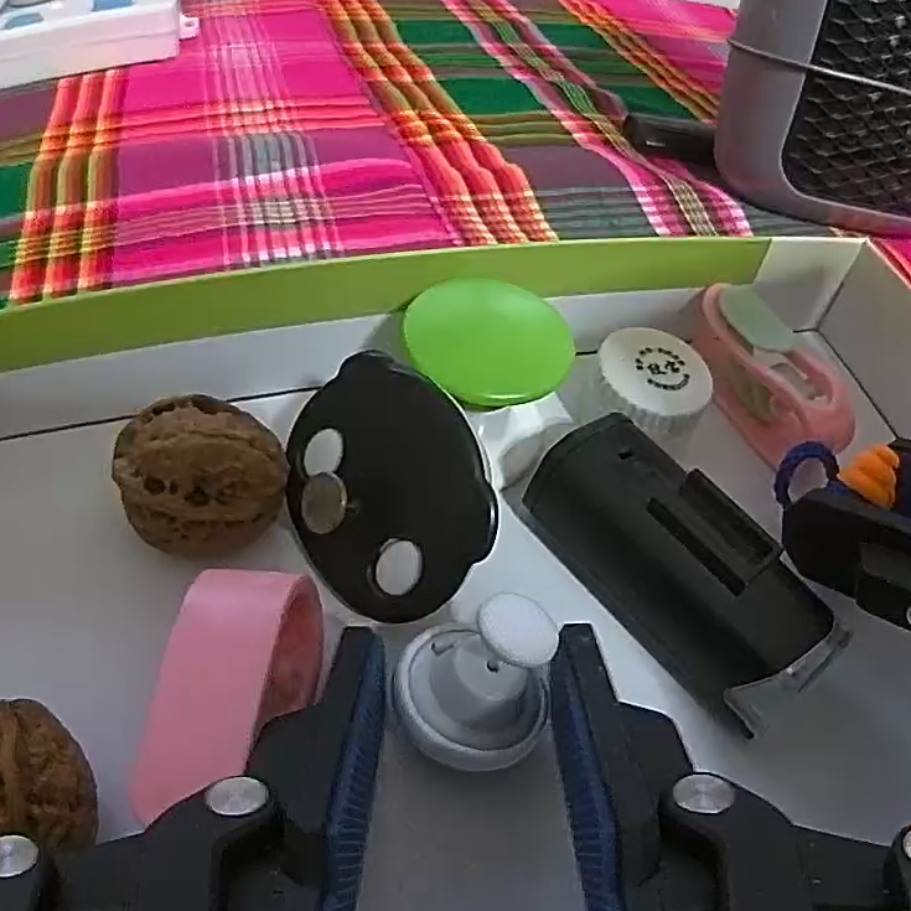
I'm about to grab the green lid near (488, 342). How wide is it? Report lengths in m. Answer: 0.033 m
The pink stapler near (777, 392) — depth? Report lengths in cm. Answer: 16.3 cm
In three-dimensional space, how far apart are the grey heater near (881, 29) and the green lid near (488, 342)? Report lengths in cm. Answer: 17.9 cm
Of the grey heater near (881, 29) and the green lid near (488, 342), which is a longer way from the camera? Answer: The grey heater
